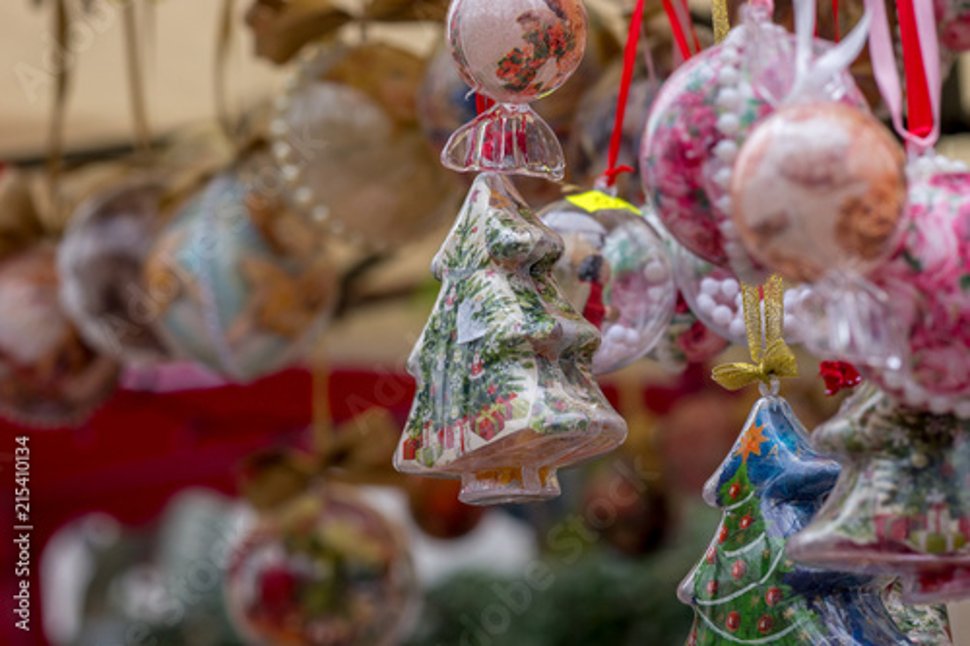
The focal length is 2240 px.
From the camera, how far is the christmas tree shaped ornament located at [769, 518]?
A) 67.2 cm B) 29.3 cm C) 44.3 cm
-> A
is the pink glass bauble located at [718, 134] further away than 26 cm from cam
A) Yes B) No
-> A
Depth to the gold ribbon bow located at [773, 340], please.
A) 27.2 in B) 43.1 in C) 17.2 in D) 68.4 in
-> A
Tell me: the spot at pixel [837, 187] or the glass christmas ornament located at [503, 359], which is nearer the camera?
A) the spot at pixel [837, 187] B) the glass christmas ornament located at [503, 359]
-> A
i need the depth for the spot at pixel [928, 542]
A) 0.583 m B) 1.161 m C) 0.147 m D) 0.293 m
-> A
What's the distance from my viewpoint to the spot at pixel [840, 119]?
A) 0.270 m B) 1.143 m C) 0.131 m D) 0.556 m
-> D
